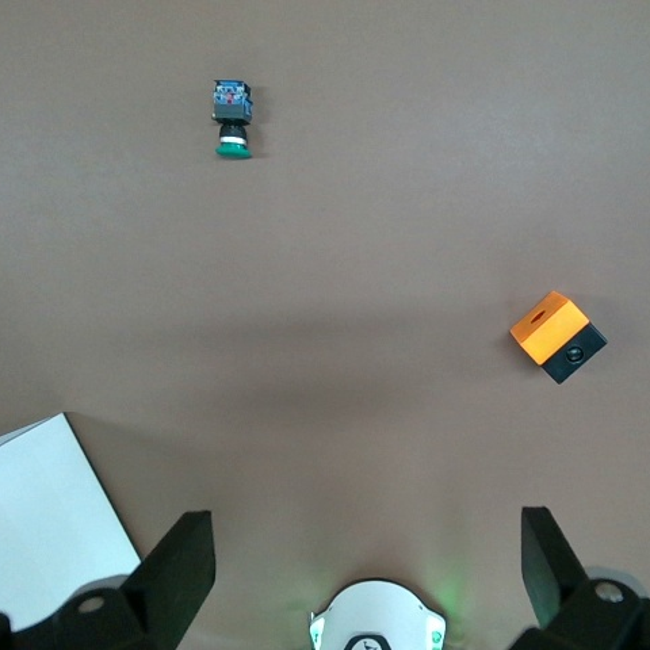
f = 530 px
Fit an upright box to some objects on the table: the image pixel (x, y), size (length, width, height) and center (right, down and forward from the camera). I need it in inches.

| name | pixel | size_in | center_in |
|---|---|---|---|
| orange and black block | [555, 335] | [2.9, 2.8, 3.0] | [10.2, 0.3, 22.5] |

